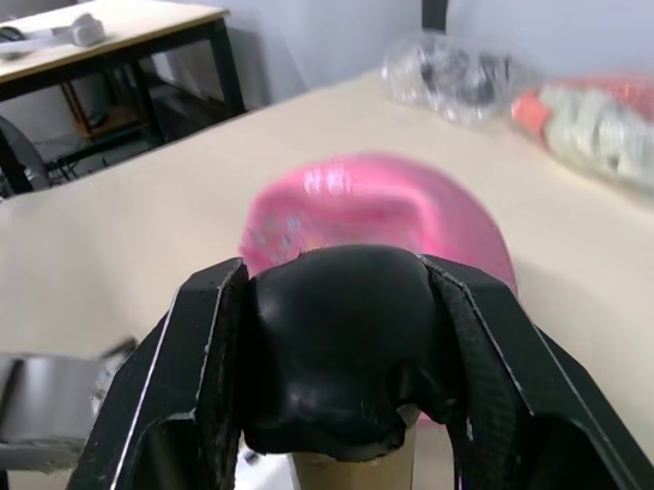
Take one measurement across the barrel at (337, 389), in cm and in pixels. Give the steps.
Real size ≈ 3.5 cm
Endpoints: (240, 389), (460, 389)
Size in pixels = 460 − 240 = 220 px
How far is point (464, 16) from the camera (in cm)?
88.2
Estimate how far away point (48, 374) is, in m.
0.24
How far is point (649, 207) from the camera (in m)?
0.44
